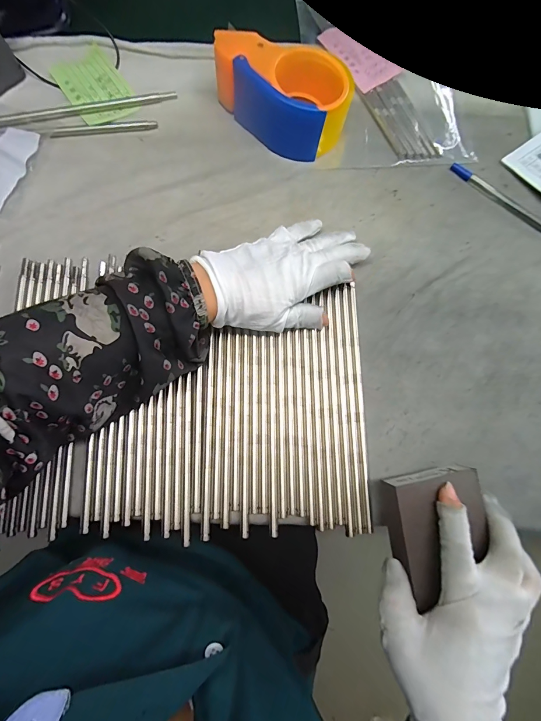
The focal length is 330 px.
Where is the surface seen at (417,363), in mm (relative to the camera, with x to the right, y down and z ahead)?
(140, 3, 313)

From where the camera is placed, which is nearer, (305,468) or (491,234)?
(305,468)

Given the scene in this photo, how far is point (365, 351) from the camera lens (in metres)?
0.31

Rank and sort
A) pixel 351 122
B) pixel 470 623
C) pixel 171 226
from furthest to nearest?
pixel 351 122 > pixel 171 226 > pixel 470 623

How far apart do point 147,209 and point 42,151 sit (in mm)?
132

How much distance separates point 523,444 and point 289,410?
21.6 centimetres

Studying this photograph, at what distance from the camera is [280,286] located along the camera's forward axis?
27.5 centimetres

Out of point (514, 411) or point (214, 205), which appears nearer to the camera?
point (514, 411)

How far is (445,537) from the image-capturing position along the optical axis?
0.735ft

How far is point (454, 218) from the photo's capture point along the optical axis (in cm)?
35.3

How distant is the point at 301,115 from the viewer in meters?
0.32

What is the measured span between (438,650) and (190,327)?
264 millimetres

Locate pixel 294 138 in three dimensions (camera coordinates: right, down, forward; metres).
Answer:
(0.025, -0.230, 0.339)

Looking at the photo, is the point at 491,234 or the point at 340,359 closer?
the point at 340,359

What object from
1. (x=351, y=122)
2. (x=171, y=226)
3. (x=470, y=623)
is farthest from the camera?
(x=351, y=122)

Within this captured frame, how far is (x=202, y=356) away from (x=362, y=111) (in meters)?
0.34

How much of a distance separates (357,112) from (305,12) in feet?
0.56

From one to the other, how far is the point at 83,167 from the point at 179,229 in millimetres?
123

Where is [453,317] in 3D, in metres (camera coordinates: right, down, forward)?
(0.181, -0.042, 0.325)

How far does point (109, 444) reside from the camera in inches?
11.05

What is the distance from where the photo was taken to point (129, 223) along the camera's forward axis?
1.103 ft

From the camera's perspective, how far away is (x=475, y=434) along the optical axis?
29.9 centimetres

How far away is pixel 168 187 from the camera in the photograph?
0.35 metres
